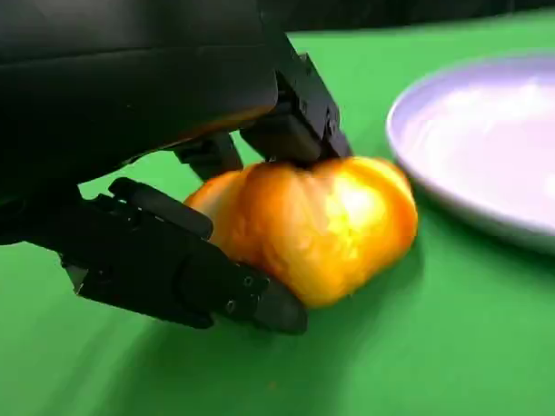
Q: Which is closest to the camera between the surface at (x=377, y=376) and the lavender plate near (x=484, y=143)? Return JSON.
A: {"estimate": "surface at (x=377, y=376)"}
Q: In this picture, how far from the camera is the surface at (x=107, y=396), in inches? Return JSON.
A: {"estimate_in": 5.3}
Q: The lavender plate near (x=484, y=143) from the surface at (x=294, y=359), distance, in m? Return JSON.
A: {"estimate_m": 0.181}
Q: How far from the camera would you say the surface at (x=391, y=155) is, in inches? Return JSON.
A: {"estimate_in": 9.1}
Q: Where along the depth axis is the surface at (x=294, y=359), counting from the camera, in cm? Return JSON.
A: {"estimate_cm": 13.3}
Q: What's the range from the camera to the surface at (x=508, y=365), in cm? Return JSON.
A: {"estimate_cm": 11.8}
